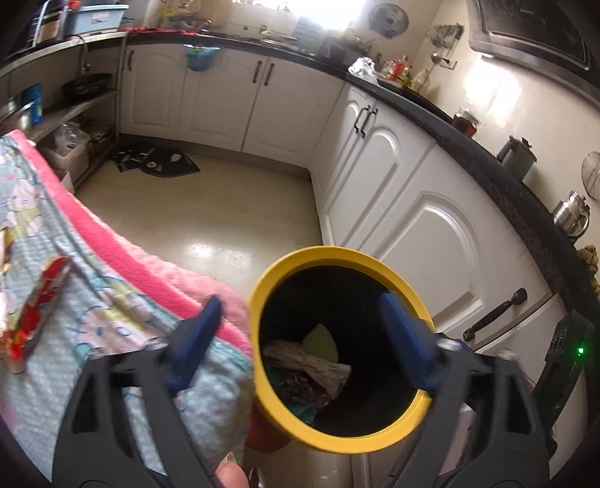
Question: I need the actual distance from the surface at 420,166 to the surface at 272,56, not the on-screen one. [centimetres] Number only.
Answer: 92.3

Question: Point to the yellow-rimmed bin, then give the depth in centimetres.
Answer: 262,289, 24.1 centimetres

Question: Compared with the surface at 169,366, is the dark mat closer to the camera? (yes/no)
Answer: No

Question: Give the pixel coordinates of a pink towel.
Answer: 150,270

